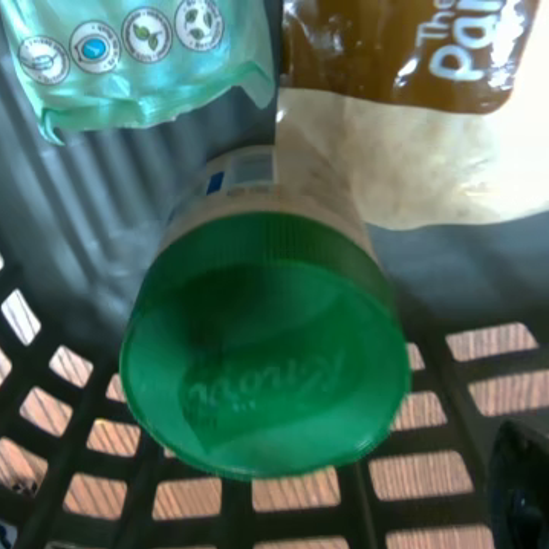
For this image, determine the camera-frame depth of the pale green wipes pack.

Roughly 143 millimetres

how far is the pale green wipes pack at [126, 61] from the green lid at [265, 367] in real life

Roughly 95 millimetres

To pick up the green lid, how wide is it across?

Roughly 62 millimetres

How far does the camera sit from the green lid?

Roughly 110 millimetres

